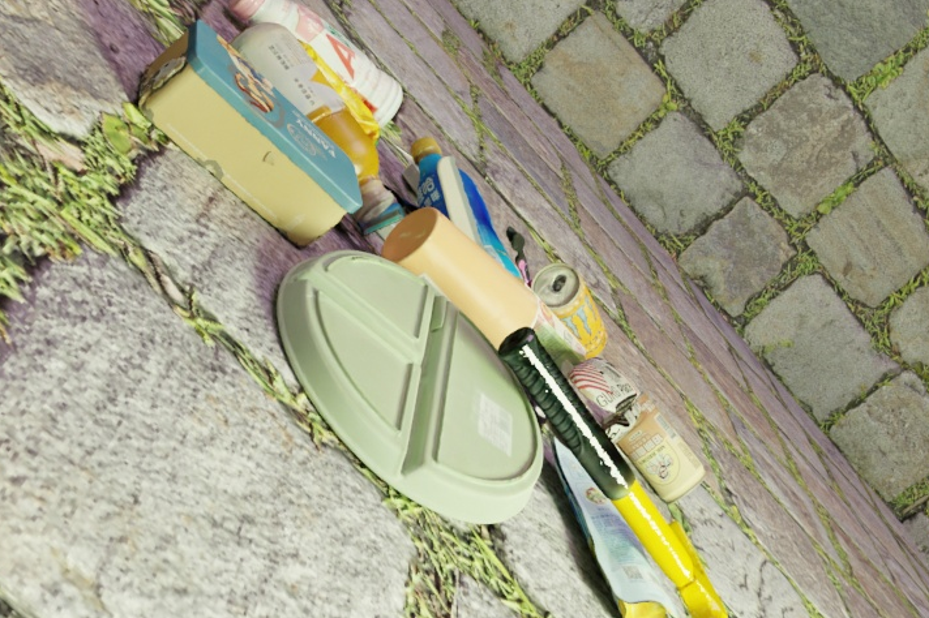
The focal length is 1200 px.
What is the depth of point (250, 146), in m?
0.850
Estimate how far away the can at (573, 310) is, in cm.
132.2
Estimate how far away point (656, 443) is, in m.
1.266
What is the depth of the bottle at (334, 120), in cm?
101.7
